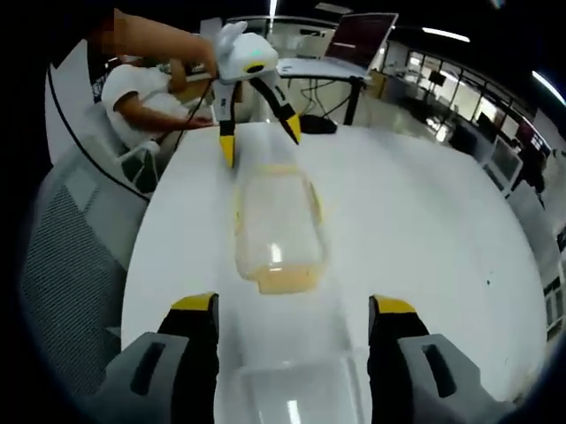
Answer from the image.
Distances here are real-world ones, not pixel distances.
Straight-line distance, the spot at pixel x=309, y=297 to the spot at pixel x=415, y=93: 5190 millimeters.
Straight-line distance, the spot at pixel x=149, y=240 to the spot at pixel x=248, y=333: 183 millimeters.
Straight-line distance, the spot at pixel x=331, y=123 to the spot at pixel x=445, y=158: 431 millimeters.
